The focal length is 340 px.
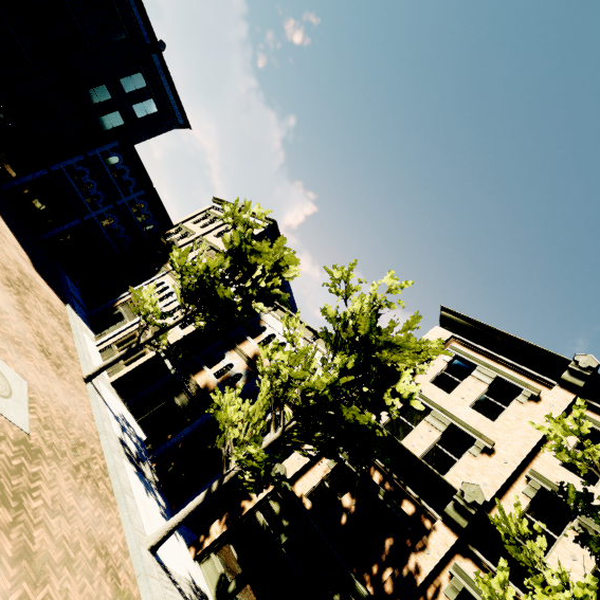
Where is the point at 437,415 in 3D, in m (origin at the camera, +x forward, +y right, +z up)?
(13.31, 5.36, -4.55)

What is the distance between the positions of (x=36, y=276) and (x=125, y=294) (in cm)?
603

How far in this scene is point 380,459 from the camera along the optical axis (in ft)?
30.5

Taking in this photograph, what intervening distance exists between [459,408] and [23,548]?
13600 millimetres

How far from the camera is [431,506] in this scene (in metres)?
11.2

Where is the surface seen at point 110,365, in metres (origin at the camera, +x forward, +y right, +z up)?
(13.53, -7.82, -2.73)

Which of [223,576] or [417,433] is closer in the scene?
[223,576]

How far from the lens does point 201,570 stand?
1088 centimetres

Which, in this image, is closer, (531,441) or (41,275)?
(531,441)

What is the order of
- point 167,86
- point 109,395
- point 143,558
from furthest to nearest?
point 167,86 → point 109,395 → point 143,558

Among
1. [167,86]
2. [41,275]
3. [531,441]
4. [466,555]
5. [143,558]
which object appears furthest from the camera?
[167,86]

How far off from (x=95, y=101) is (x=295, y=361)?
28.4 metres

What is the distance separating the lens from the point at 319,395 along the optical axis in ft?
30.3

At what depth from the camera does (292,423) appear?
10416 millimetres

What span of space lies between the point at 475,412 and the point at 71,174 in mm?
31061

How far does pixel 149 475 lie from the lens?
12570 millimetres

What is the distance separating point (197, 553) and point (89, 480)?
5437mm

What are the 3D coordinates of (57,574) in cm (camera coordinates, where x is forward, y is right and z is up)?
(514, -393, -445)

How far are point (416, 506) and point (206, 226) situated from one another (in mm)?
26569

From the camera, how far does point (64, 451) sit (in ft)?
25.9

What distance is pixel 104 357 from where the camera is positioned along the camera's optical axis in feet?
59.2

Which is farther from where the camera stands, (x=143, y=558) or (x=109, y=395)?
(x=109, y=395)

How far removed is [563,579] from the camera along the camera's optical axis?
7697 millimetres
